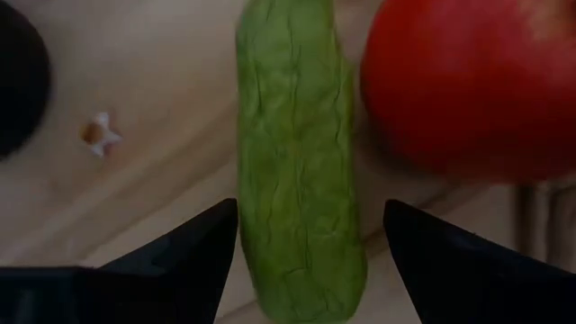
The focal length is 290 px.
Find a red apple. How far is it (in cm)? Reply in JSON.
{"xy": [469, 64], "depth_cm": 6.4}
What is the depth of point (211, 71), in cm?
12.4
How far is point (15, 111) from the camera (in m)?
0.118
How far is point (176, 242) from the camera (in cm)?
7.0
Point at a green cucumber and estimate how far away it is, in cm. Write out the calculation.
Location: (299, 208)
Endpoints: (238, 165), (351, 157)
Size in the image = sqrt((351 - 238)^2 + (165 - 157)^2) = 113 px
True size ≈ 3.2 cm
Depth = focal length * true size / size in the image = 290 * 3.2 / 113 = 8.2 cm
